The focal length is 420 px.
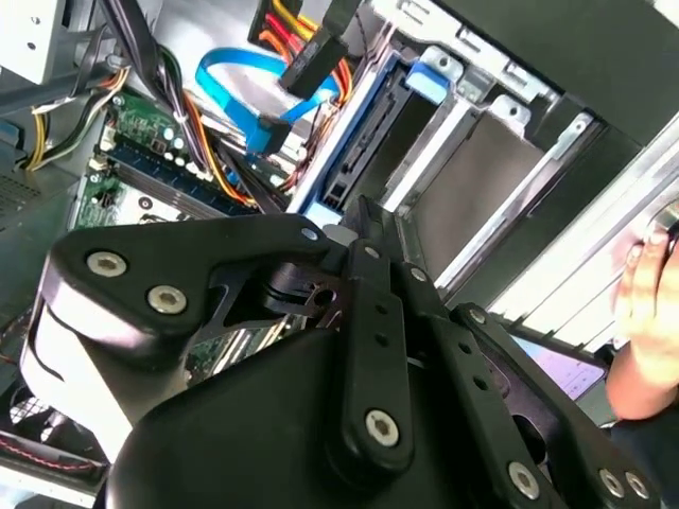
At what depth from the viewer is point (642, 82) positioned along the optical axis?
149 millimetres

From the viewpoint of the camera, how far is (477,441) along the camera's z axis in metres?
0.073

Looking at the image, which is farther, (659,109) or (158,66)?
(158,66)

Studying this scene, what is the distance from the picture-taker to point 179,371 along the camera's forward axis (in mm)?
76

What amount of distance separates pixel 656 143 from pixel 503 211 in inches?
9.59

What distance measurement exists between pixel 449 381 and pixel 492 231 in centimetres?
11.7

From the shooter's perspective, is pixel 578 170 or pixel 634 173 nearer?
pixel 578 170

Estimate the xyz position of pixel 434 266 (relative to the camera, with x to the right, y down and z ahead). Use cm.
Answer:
(6.2, 1.0, 27.1)

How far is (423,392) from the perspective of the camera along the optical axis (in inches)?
3.51

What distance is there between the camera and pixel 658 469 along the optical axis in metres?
0.550

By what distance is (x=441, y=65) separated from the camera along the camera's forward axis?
0.163 metres

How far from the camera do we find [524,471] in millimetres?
70

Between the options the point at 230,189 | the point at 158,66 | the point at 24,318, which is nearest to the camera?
the point at 158,66

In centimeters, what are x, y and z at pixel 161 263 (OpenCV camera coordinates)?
(-3.4, 0.2, 8.0)

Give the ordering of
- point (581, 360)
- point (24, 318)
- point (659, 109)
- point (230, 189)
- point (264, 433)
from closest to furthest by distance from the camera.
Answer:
point (264, 433), point (659, 109), point (230, 189), point (24, 318), point (581, 360)

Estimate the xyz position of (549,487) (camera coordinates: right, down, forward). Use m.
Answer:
(0.035, 0.040, 0.070)

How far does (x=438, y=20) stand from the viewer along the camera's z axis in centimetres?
14.5

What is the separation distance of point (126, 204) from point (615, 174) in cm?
34.9

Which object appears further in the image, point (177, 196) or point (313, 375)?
point (177, 196)

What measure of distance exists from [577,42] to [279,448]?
0.159 meters

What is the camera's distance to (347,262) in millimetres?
117

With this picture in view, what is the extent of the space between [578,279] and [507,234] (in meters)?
0.268

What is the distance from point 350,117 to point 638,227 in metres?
0.321
